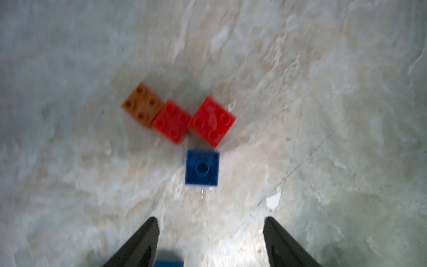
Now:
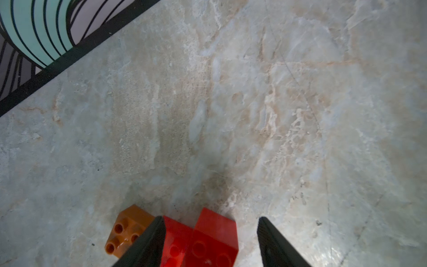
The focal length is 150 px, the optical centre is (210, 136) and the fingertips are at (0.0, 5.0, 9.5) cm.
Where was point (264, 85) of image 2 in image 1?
[279, 28]
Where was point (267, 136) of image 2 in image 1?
[270, 67]
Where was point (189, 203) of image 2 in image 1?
[196, 100]
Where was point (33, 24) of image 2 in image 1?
out of view
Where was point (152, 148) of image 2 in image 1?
[176, 47]
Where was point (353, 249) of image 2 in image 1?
[305, 161]
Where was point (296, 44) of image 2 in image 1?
[311, 6]
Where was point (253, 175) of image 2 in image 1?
[252, 93]
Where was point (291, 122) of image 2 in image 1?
[290, 62]
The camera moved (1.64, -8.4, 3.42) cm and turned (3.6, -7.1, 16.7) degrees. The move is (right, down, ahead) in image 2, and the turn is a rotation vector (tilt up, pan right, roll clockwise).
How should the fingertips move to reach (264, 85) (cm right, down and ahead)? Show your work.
In image 1: (279, 28)
Lens distortion: small
Corrected for the turn = (279, 28) rotated by (-3.6, 7.1, -16.7) degrees = (265, 19)
Shift in y = 19 - 85 = -66 px
Pixels from centre = 19 - 136 = -117 px
Depth = (focal length × move down - pixels from centre × move ahead) / shift = (150 × (-8.4) - (-117) × 3.42) / (-66) = (-1260 - (-400.14)) / (-66) = -859.86 / (-66) = 13.0 cm
Right of the camera ≈ 4.7 cm
Down from the camera ≈ -4.1 cm
From the fingertips = (right, down, depth) - fingertips = (4.7, -4.1, 13.0) - (0.0, 5.0, 9.5) = (4.7, -9.1, 3.5) cm
Would closing now pinch that exact spot? no
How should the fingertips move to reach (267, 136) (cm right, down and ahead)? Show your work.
In image 1: (270, 67)
Lens distortion: small
Corrected for the turn = (270, 67) rotated by (-3.6, 7.1, -16.7) degrees = (268, 58)
Shift in y = 58 - 136 = -78 px
Pixels from centre = 58 - 136 = -78 px
Depth = (focal length × move down - pixels from centre × move ahead) / shift = (150 × (-8.4) - (-78) × 3.42) / (-78) = (-1260 - (-266.76)) / (-78) = -993.24 / (-78) = 12.7 cm
Right of the camera = (x - centre x) × depth / focal length = (267 - 210) × 12.7 / 150 = 4.8 cm
Down from the camera = (y - centre y) × depth / focal length = (136 - 136) × 12.7 / 150 = 0.0 cm
From the fingertips = (right, down, depth) - fingertips = (4.8, 0.0, 12.7) - (0.0, 5.0, 9.5) = (4.8, -5.0, 3.2) cm
Would closing now pinch that exact spot? no
